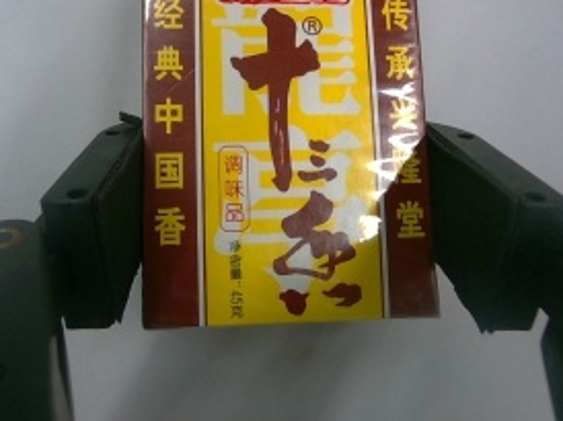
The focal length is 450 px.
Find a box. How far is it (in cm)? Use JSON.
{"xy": [286, 237], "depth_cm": 8.2}
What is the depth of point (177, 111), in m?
0.08
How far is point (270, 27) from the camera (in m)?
0.09
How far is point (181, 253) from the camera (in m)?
0.08
